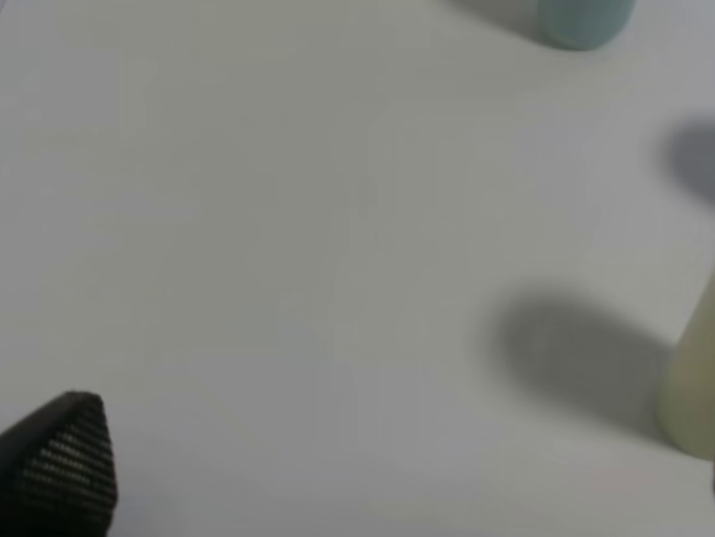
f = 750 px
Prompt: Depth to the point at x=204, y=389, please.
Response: 13.5 in

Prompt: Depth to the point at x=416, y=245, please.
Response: 15.5 in

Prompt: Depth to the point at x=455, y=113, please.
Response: 18.0 in

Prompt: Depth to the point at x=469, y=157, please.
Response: 17.1 in

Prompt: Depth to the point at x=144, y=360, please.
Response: 13.9 in

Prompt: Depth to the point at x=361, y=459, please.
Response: 12.6 in

